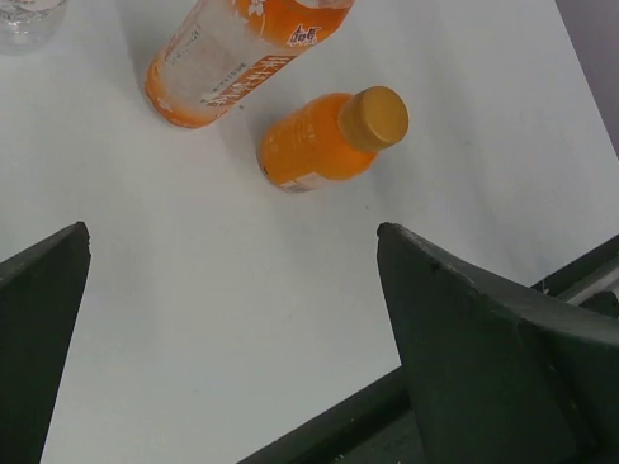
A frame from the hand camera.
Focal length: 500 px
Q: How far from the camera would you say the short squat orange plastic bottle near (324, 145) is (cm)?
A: The short squat orange plastic bottle near (324, 145) sits about 33.4 centimetres away.
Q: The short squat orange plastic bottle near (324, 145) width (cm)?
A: Looks like 5.9 centimetres.
